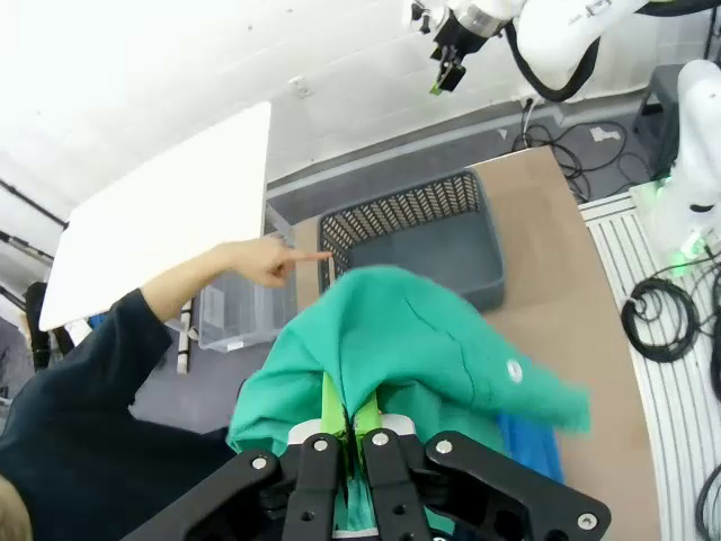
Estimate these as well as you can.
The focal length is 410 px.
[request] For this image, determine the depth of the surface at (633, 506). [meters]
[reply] 0.463 m or so.
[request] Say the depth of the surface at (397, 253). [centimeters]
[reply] Maybe 80.5 cm.
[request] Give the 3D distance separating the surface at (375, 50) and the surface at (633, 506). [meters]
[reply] 1.767 m or so.
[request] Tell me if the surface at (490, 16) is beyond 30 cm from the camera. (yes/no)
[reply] yes
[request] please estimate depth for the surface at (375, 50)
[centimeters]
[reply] Somewhere near 157.0 cm.
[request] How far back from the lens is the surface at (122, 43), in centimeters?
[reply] I'd estimate 133.4 cm.
